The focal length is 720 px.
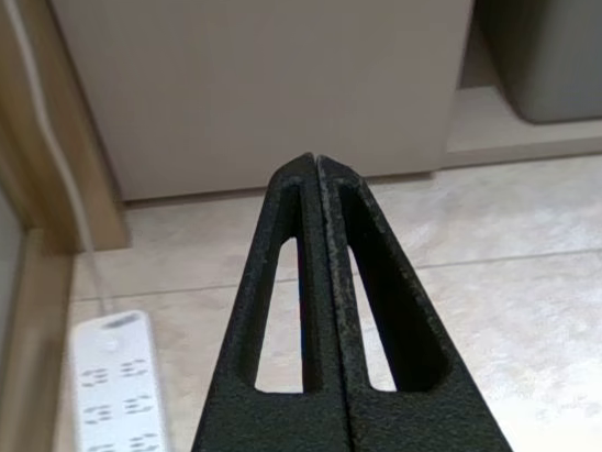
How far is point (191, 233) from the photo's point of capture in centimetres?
92.0

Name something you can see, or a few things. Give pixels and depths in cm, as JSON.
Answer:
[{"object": "white power strip", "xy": [122, 418], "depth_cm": 73.8}]

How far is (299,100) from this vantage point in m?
0.809

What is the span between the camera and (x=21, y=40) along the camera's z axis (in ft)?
1.901

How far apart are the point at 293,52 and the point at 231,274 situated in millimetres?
291

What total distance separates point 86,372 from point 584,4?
66.9 centimetres

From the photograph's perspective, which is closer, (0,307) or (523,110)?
(0,307)

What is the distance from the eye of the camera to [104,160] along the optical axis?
82.8 cm

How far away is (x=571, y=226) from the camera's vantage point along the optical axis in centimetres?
91.3

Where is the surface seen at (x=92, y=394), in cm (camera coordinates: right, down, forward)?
(-22.2, 17.8, 75.4)

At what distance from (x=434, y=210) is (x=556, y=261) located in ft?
0.515

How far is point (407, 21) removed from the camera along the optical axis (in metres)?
0.735

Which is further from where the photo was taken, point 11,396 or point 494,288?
point 494,288

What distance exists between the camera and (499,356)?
0.814 metres

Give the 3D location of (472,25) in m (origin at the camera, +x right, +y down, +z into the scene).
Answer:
(0.251, -0.296, 1.070)

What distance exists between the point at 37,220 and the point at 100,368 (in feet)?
0.583

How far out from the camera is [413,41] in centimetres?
75.5

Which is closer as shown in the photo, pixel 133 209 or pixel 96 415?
pixel 96 415
